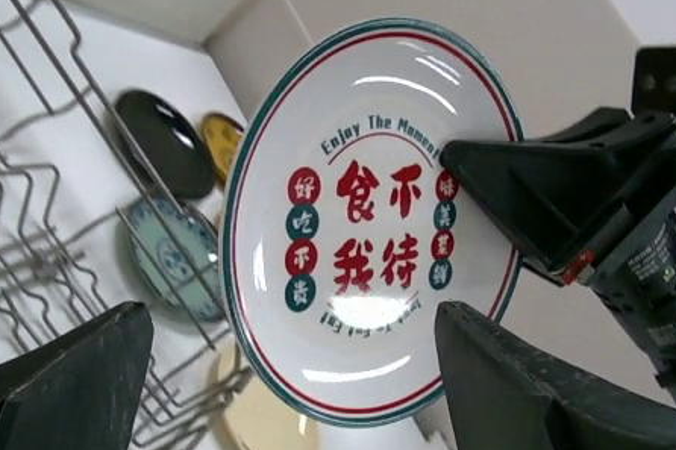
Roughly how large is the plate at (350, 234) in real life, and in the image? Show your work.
Real size ≈ 16.7 cm
Edge pixels: (367, 425), (372, 22)
Size in pixels = √((372 − 367)² + (425 − 22)²) = 403 px
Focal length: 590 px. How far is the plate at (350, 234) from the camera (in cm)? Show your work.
Depth = focal length × real size / size in pixels = 590 × 16.7 / 403 = 24.4 cm
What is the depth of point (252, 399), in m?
0.587
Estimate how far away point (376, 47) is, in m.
0.238
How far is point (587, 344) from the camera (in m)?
0.801
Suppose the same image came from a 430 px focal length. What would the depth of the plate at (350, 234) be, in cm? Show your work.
Depth = focal length × real size / size in pixels = 430 × 16.7 / 403 = 17.8 cm
